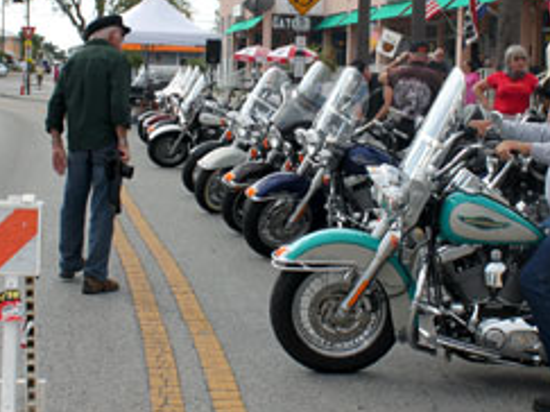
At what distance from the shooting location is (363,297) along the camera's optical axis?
6208 millimetres

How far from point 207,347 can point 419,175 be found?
1.70 metres

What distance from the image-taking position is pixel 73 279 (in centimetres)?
877

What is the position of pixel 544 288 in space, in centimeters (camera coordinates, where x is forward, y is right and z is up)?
(559, 130, -40)

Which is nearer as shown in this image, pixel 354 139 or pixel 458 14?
pixel 354 139

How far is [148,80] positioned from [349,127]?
2041 centimetres

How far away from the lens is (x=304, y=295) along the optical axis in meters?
6.21

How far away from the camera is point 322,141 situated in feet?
28.3

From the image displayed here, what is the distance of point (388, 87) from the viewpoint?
12.3 meters

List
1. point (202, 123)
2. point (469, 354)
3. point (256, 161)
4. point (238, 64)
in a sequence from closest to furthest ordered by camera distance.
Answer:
1. point (469, 354)
2. point (256, 161)
3. point (202, 123)
4. point (238, 64)

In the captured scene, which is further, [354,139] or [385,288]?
[354,139]

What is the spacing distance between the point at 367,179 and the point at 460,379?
2675mm

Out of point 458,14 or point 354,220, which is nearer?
point 354,220

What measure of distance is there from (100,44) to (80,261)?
1.64 m

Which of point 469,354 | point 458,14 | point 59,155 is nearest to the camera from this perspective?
point 469,354

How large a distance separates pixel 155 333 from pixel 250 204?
2653 millimetres

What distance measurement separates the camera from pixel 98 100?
839cm

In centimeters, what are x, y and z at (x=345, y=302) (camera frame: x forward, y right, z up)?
(614, 37, -51)

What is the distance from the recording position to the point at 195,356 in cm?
656

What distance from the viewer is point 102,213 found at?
832 centimetres

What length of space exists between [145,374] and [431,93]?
608 cm

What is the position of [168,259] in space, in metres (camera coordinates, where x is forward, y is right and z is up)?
(9.71, -0.89, -0.44)

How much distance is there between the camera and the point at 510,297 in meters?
5.90
